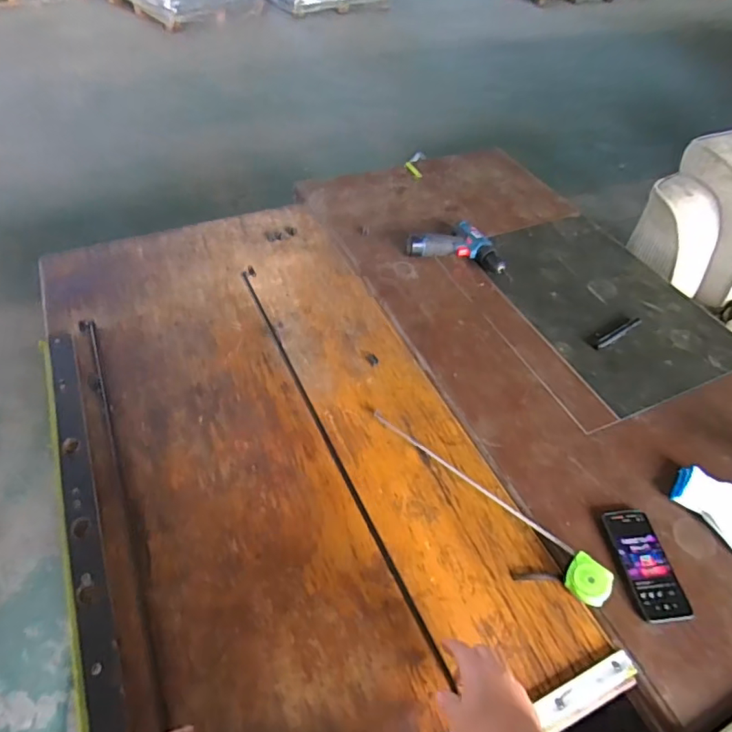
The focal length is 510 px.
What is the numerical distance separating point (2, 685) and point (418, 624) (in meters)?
1.231

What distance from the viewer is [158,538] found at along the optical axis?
0.755m

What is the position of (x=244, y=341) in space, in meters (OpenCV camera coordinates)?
(-0.241, -0.048, 1.018)

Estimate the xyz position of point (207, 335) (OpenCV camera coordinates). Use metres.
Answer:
(-0.317, -0.060, 1.025)

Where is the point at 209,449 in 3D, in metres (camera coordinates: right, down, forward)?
(-0.263, 0.141, 0.863)

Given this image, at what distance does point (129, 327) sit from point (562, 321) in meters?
0.906

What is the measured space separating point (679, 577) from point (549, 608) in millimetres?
212

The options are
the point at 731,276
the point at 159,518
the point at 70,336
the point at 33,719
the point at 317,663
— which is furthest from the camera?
the point at 731,276

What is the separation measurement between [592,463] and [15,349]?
2117 millimetres

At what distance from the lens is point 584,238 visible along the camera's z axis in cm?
135.0

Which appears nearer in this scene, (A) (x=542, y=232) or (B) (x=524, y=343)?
(B) (x=524, y=343)

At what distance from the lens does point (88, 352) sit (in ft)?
3.187

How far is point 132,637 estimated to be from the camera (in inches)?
26.40

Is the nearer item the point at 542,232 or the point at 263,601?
the point at 263,601

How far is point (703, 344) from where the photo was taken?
43.00 inches

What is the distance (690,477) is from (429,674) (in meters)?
0.549

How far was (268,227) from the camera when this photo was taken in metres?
1.251

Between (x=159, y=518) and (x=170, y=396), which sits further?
(x=170, y=396)

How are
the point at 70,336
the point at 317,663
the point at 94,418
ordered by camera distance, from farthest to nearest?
the point at 70,336
the point at 94,418
the point at 317,663

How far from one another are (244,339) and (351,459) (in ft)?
1.121

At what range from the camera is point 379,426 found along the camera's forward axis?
35.55 inches

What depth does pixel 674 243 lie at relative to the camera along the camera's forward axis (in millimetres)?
1338

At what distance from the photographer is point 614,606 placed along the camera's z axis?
717 millimetres
